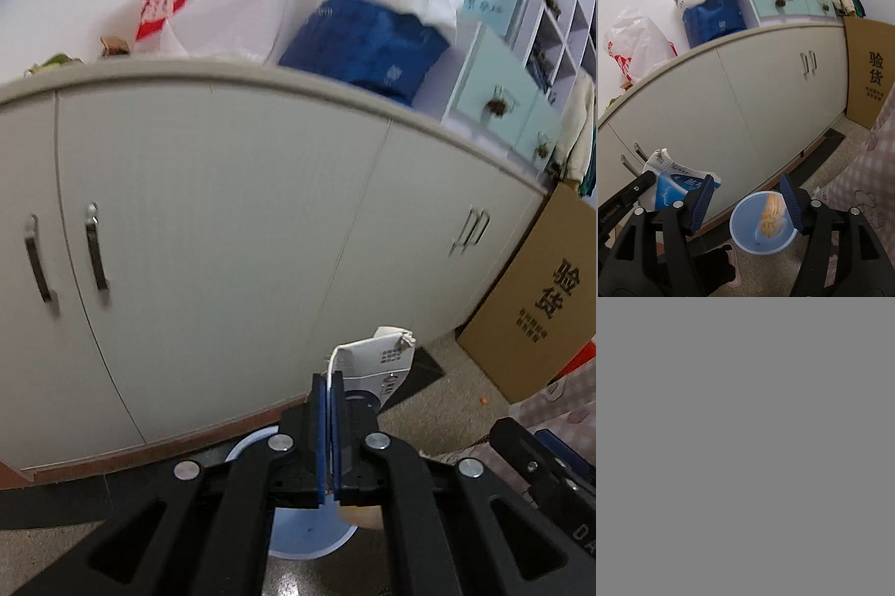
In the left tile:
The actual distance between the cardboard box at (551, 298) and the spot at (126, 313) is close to 49.0 inches.
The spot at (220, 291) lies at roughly 15.8 inches from the camera.
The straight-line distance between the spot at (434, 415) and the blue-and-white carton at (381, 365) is 37.5 inches.
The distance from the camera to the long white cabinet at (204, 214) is 12.3 inches.
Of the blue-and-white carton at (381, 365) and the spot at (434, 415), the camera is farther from the spot at (434, 415).
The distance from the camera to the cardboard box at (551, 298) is 32.2 inches.
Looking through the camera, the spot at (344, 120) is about 12.0 inches away.
